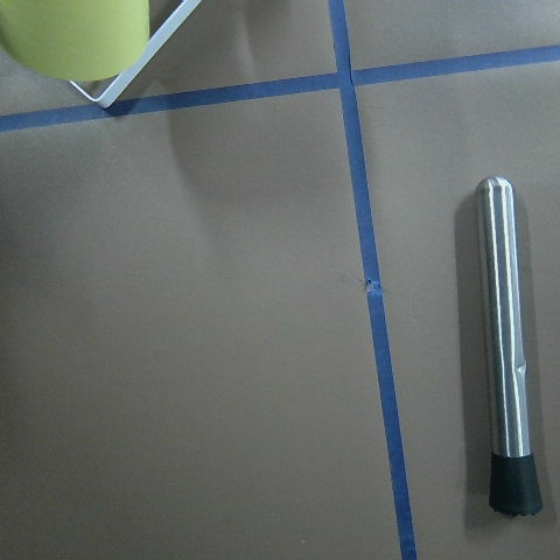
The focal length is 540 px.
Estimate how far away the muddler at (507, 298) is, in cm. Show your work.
True size ≈ 21.1 cm
Endpoints: (502, 177), (516, 516)
Apparent size = √((516 − 502)² + (516 − 177)²) = 339 px
Distance from the camera = focal length × true size / apparent size = 540 × 21.1 / 339 = 33.6 cm
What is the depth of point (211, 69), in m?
0.346
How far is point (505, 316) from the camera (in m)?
0.340
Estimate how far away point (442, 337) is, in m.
0.353
